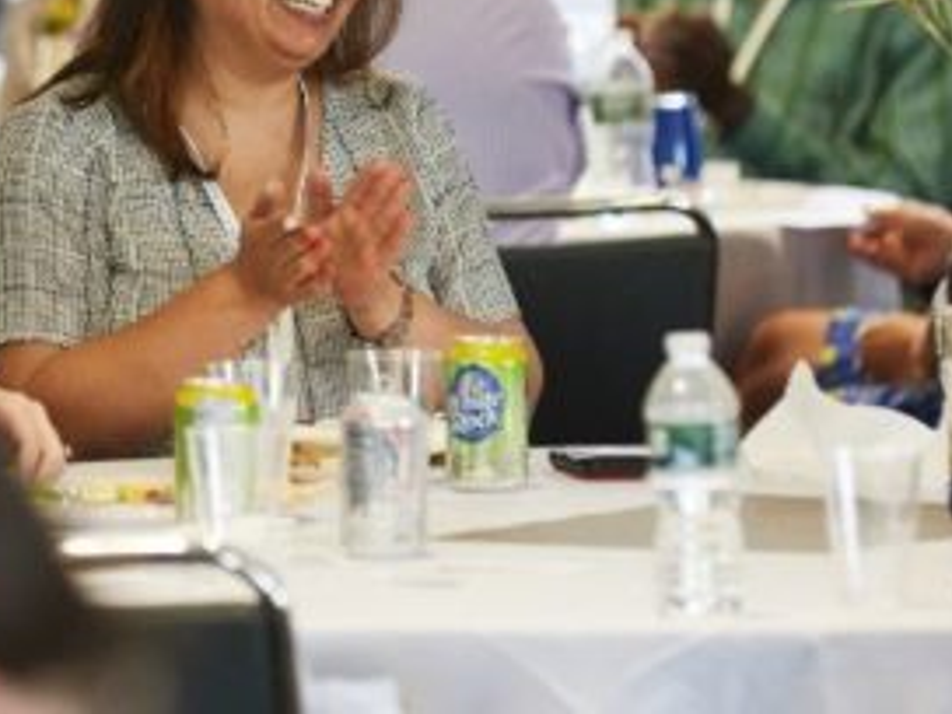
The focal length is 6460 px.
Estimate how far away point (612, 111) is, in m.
10.613
